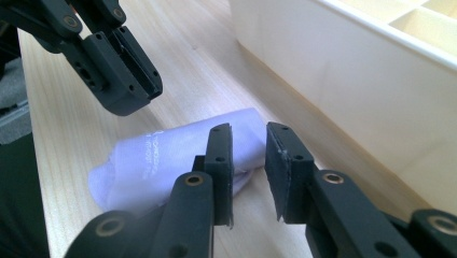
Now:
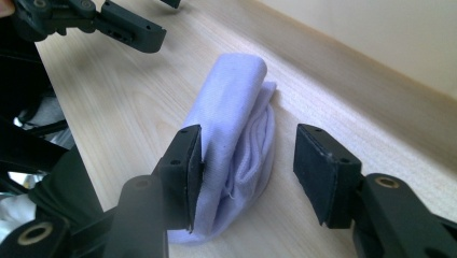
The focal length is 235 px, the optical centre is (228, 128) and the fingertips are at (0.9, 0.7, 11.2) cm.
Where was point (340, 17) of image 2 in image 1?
[328, 93]
